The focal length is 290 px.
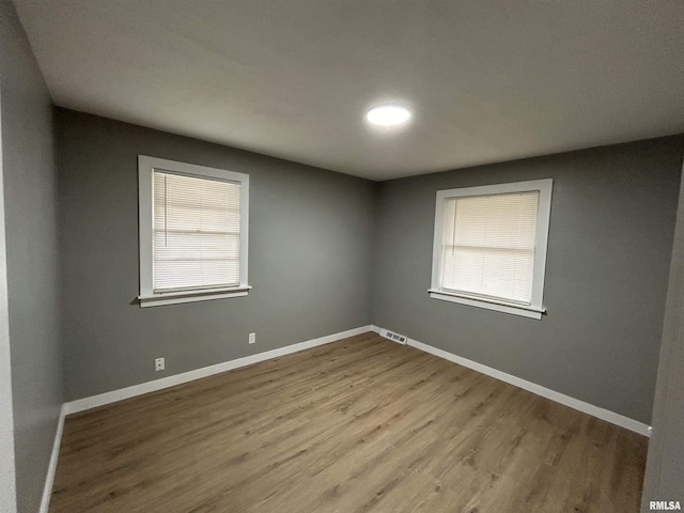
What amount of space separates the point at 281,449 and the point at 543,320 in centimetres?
277

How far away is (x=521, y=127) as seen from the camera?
88.9 inches

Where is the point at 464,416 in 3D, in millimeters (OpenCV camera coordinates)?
(1095, 1430, 2555)

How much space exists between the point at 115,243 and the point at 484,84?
9.98ft

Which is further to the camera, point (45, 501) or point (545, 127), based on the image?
point (545, 127)

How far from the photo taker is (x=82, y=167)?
7.55 feet

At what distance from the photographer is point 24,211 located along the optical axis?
131cm

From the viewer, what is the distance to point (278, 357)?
362cm

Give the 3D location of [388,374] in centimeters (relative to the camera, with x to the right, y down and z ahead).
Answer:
(54, 136, 329)

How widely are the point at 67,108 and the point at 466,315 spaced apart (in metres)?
4.36

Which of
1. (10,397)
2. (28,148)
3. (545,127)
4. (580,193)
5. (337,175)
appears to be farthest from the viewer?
(337,175)

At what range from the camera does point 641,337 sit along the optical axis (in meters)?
2.41

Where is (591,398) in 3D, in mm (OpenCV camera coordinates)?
(2320, 1316, 2654)

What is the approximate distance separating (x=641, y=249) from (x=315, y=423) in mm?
3109

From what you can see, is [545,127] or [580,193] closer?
[545,127]

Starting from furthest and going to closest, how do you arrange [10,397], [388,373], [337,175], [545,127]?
[337,175] → [388,373] → [545,127] → [10,397]

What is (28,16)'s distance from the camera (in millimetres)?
1253

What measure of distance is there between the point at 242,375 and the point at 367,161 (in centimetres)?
285

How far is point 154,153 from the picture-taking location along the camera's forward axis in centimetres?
261

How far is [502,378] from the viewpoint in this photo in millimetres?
3234

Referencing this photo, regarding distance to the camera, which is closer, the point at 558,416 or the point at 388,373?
the point at 558,416

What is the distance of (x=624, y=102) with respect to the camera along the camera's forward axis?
177cm

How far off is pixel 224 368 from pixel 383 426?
1.85 meters
